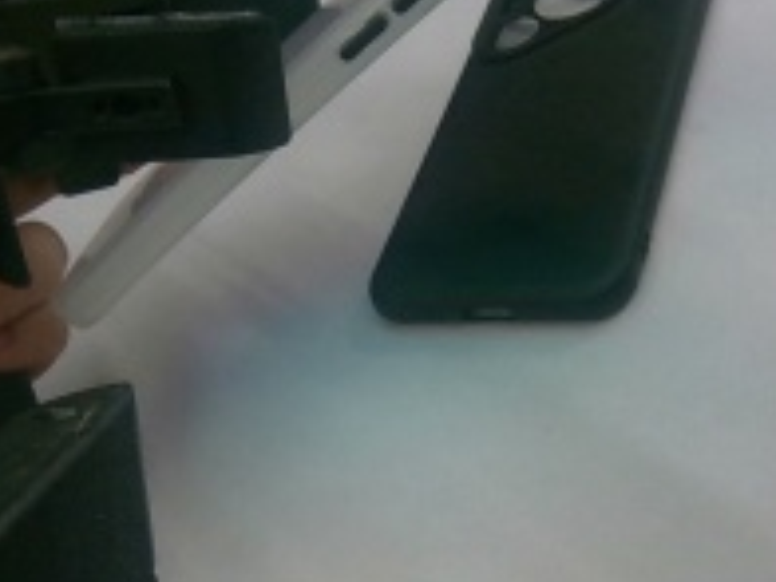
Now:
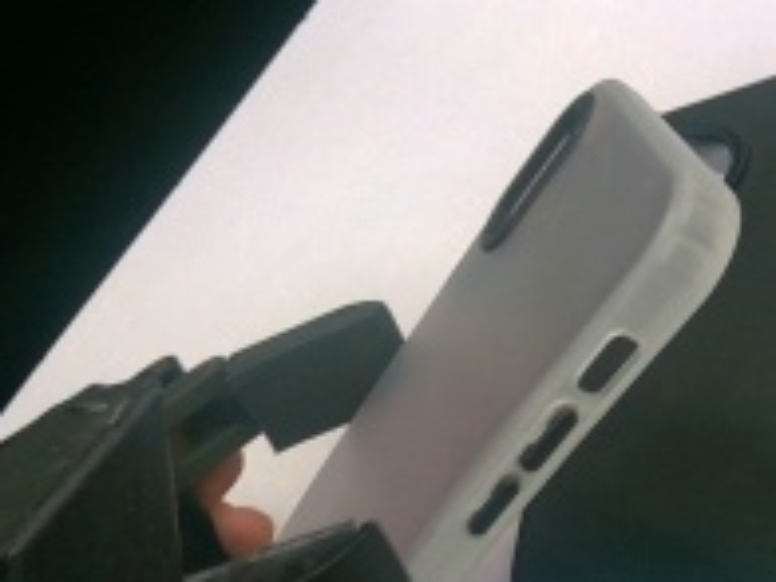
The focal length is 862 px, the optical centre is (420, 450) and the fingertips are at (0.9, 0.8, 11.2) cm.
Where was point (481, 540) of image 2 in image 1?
[349, 64]
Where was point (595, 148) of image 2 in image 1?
out of view
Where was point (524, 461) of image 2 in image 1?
[395, 3]
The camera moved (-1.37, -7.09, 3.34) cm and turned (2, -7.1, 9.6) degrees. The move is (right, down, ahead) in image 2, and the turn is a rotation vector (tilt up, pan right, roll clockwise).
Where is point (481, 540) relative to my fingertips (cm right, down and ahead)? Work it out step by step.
Same point in image 1: (349, 64)
Lens distortion: small
Corrected for the turn = (349, 64) rotated by (-2, 7.1, -9.6) degrees = (396, 110)
Shift in y = 110 - 540 = -430 px
Pixels from centre = 110 - 450 = -340 px
Depth = (focal length * move down - pixels from centre * move ahead) / shift = (862 * (-7.09) - (-340) * 3.34) / (-430) = (-6111.58 - (-1135.6)) / (-430) = -4975.98 / (-430) = 11.6 cm
Right of the camera = (x - centre x) * depth / focal length = (481 - 420) * 11.6 / 862 = 0.8 cm
Down from the camera = (y - centre y) * depth / focal length = (540 - 450) * 11.6 / 862 = 1.2 cm
Offset = (right, down, depth) - fingertips = (0.8, 1.2, 11.6) - (0.9, 0.8, 11.2) = (-0.1, 0.4, 0.4) cm
Between the fingers? yes
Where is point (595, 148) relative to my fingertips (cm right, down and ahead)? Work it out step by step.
Same point in image 1: out of view, so can't triangulate
Estimated depth: about 13.1 cm
Right of the camera = (x - centre x) * depth / focal length = (595 - 420) * 13.1 / 862 = 2.7 cm
Down from the camera = (y - centre y) * depth / focal length = (148 - 450) * 13.1 / 862 = -4.6 cm
Offset = (right, down, depth) - fingertips = (2.7, -4.6, 13.1) - (0.9, 0.8, 11.2) = (1.8, -5.4, 1.9) cm
Between the fingers? no
